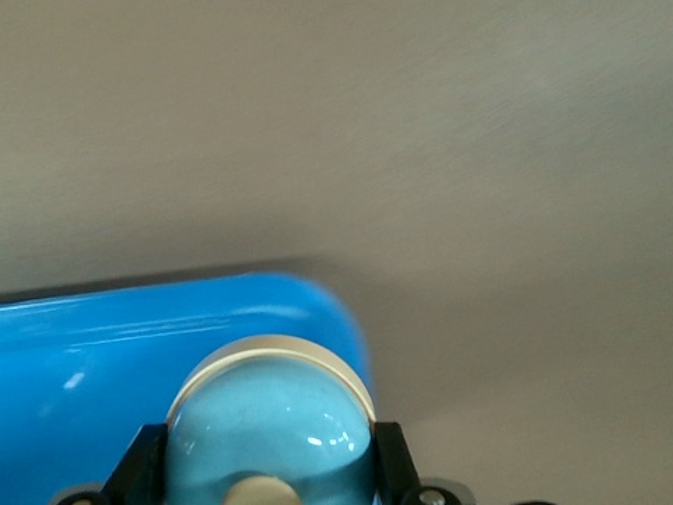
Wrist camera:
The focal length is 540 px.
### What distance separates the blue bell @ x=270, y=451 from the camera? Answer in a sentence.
It's about 12.9 cm away.

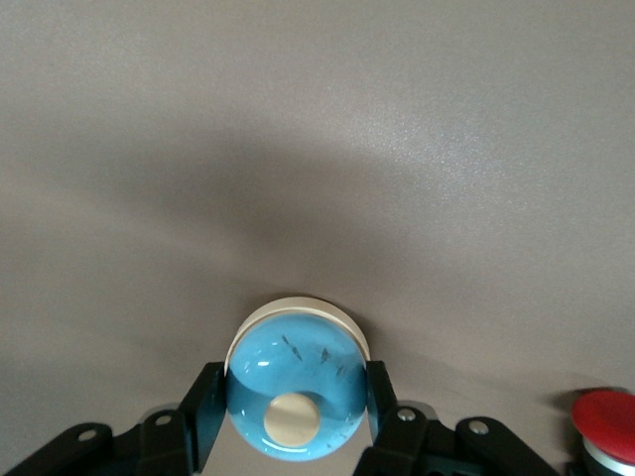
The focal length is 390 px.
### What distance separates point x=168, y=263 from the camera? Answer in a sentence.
It's about 17.3 cm away.

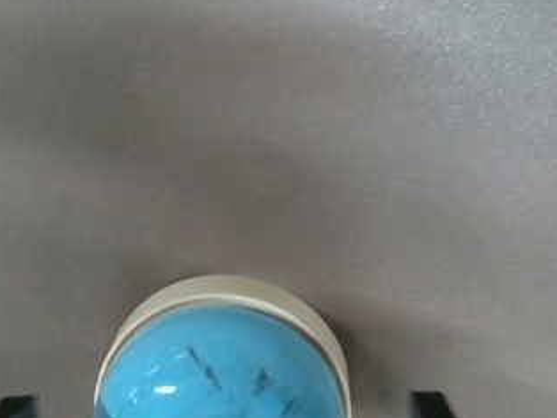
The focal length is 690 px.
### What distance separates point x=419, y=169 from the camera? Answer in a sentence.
It's about 16.4 cm away.

